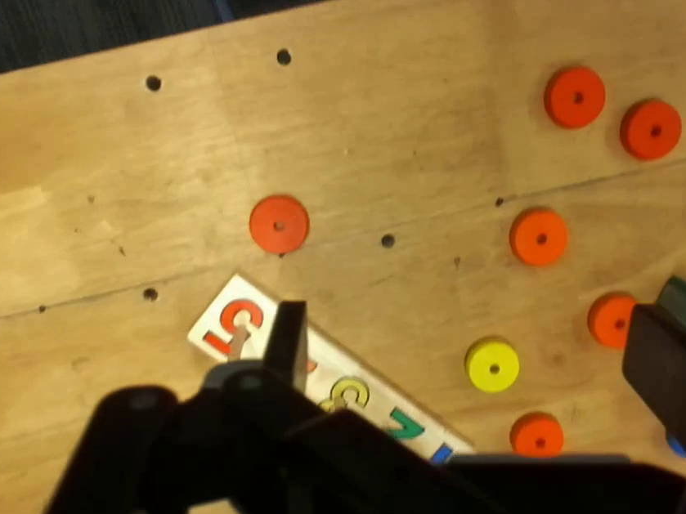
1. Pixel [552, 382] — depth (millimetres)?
427 mm.
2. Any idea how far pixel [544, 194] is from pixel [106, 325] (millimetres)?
300 mm.
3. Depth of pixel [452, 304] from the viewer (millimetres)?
408 mm.
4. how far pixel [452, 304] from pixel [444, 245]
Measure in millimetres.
42 mm.
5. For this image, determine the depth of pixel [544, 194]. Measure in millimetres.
391 mm.
